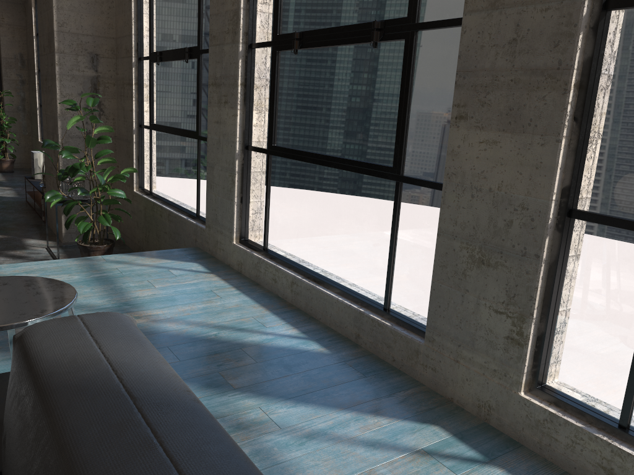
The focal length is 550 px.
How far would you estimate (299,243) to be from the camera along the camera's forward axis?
123 inches

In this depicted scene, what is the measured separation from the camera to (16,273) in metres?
3.31

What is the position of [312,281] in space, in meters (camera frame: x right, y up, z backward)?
(-0.03, -0.24, -2.99)

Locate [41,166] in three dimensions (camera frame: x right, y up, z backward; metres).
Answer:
(-3.71, 0.96, -7.41)

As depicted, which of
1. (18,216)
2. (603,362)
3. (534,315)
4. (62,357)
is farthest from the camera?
(18,216)

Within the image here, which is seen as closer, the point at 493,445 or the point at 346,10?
the point at 493,445

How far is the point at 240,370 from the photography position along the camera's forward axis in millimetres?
2291

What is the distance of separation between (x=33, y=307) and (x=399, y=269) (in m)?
1.47

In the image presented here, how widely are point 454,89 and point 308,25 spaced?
3.82 ft

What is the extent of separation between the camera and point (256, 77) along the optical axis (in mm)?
3385

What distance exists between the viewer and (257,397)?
6.83 feet

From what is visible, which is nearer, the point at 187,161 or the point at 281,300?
the point at 281,300

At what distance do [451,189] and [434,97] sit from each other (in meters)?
0.40

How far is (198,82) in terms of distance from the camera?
13.5 ft

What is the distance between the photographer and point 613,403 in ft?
5.56

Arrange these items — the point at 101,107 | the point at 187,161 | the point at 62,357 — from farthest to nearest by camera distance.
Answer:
the point at 101,107 > the point at 187,161 > the point at 62,357

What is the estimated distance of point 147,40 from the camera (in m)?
4.99

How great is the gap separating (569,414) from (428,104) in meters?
1.26

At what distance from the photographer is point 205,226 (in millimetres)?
4137

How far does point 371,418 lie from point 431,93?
4.22 ft

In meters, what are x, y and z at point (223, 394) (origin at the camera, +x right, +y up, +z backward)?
(-0.36, -0.60, -2.09)

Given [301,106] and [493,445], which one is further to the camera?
[301,106]

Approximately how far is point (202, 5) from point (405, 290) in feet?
8.99
